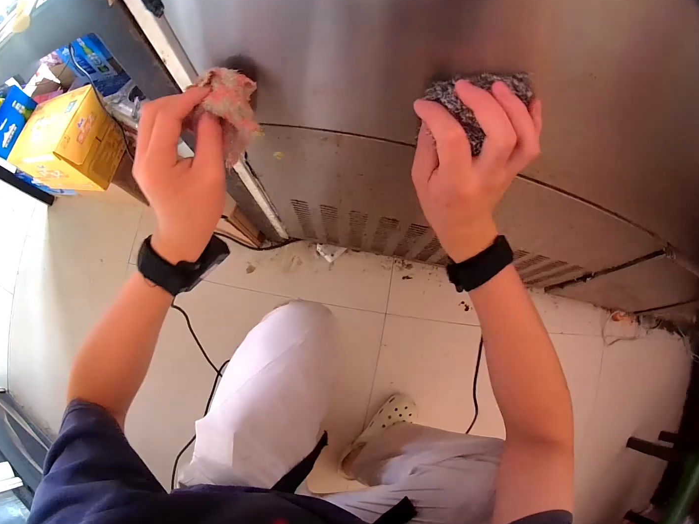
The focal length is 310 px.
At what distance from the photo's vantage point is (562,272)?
0.516 meters

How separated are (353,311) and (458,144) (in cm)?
61.8

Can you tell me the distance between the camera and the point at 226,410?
0.383 metres

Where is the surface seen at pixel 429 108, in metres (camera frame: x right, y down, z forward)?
(0.057, -0.102, 0.183)

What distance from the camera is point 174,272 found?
0.230 metres

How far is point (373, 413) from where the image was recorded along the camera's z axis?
27.25 inches

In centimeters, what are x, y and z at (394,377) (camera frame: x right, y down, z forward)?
(11.8, 28.6, 71.7)

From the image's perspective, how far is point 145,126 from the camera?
16.8 cm

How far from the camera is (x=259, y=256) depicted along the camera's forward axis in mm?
781

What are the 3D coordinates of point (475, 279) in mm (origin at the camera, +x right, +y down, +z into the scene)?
(116, 17, 264)

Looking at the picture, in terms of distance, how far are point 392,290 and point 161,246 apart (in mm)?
603

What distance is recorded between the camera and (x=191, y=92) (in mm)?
176

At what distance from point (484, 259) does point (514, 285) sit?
0.039m

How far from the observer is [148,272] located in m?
0.224

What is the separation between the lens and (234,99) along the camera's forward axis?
7.60 inches
